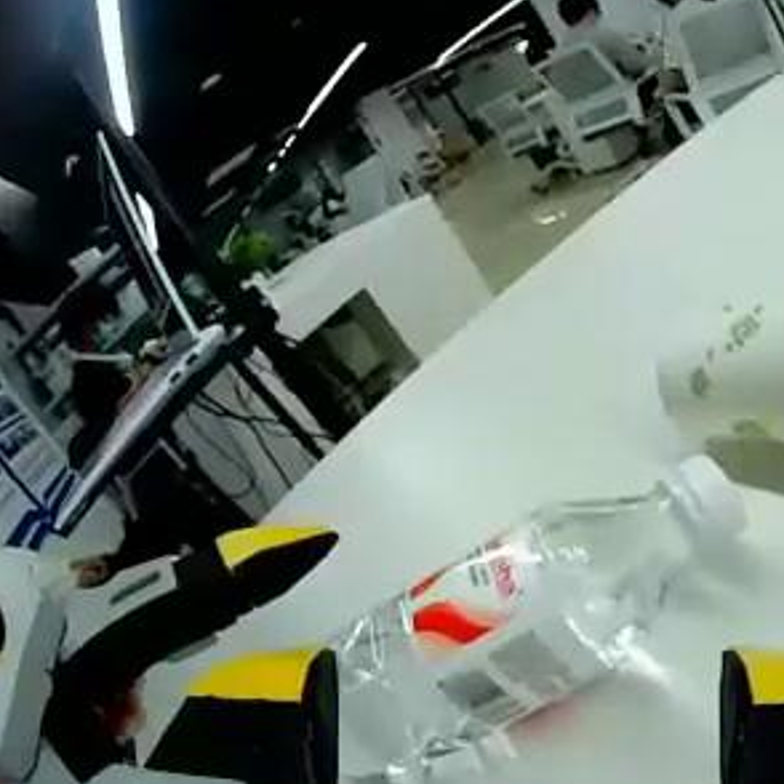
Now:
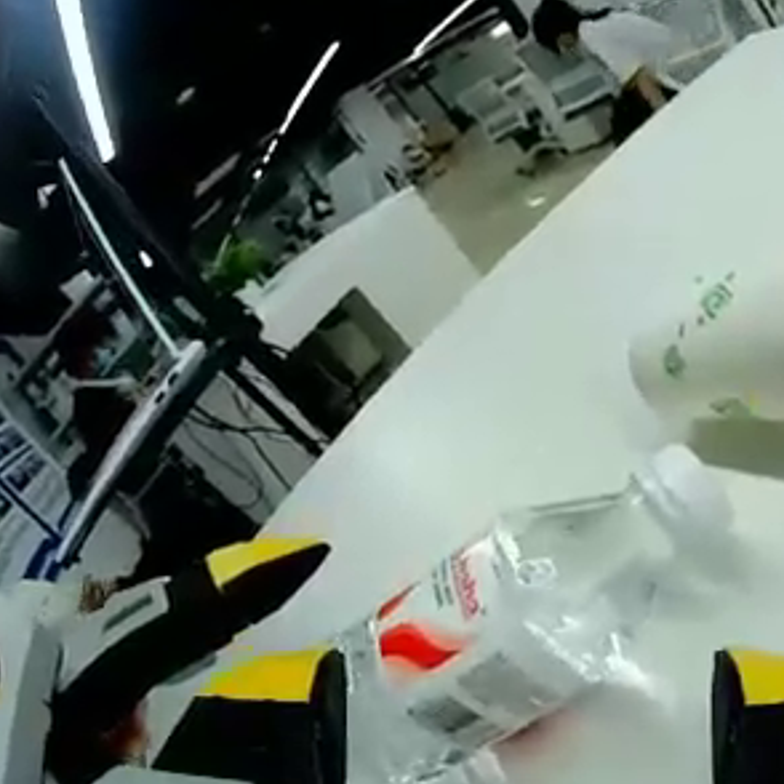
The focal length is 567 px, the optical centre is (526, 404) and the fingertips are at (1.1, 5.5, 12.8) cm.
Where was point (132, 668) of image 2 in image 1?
[135, 642]
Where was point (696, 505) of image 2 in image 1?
[718, 511]
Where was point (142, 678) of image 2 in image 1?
[144, 654]
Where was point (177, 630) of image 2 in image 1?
[181, 610]
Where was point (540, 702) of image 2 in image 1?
[561, 683]
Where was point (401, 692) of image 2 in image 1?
[433, 665]
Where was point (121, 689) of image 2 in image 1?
[122, 662]
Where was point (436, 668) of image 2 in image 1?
[469, 643]
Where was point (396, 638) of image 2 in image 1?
[429, 615]
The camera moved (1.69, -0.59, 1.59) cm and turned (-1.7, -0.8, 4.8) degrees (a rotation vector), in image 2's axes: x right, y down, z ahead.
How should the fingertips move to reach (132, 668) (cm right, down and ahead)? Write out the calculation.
Same point in image 1: (135, 642)
Lens distortion: too large to triangulate
Depth by eye ≈ 16.4 cm
Right of the camera ≈ -15.5 cm
Down from the camera ≈ 10.3 cm
From the fingertips = (right, down, depth) - fingertips = (-15.5, 10.3, 16.4) - (1.1, 5.5, 12.8) = (-16.6, 4.8, 3.6) cm
Between the fingers? no
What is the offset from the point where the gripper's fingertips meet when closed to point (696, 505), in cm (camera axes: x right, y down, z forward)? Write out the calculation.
Same point in image 1: (718, 511)
Lens distortion: too large to triangulate
Depth by eye ≈ 15.9 cm
Right of the camera ≈ 5.0 cm
Down from the camera ≈ 3.0 cm
From the fingertips = (right, down, depth) - fingertips = (5.0, 3.0, 15.9) - (1.1, 5.5, 12.8) = (3.9, -2.5, 3.1) cm
Between the fingers? no
